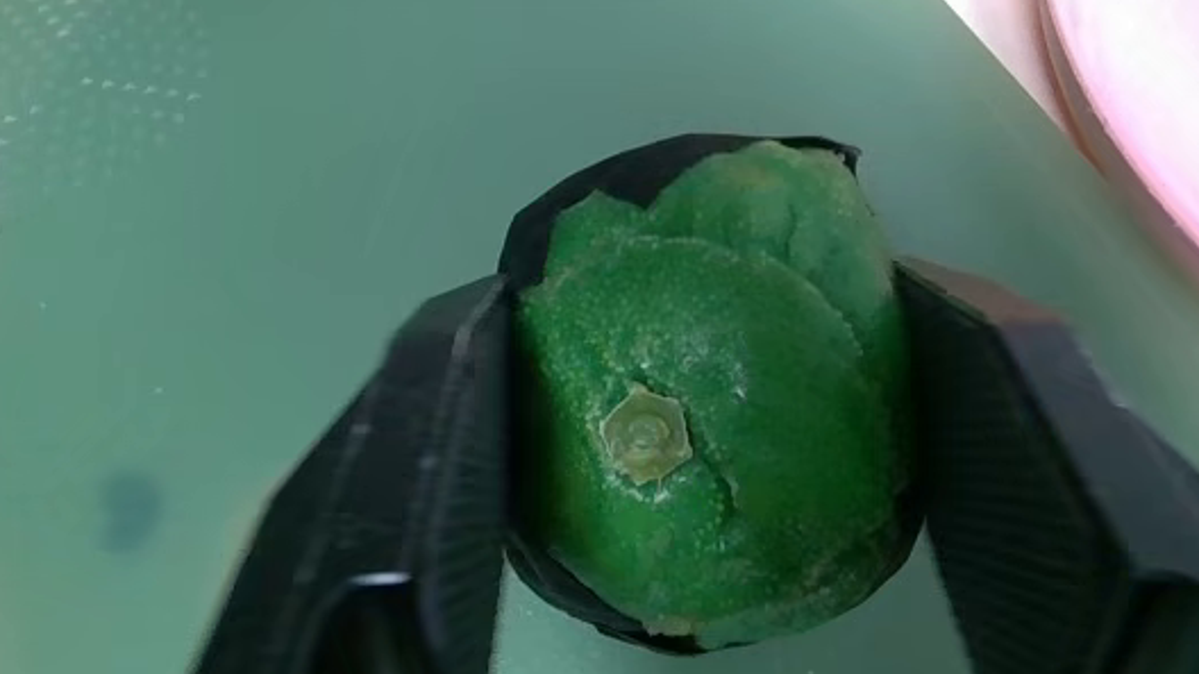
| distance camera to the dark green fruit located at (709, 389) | 82 millimeters |
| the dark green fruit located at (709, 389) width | 37 millimeters |
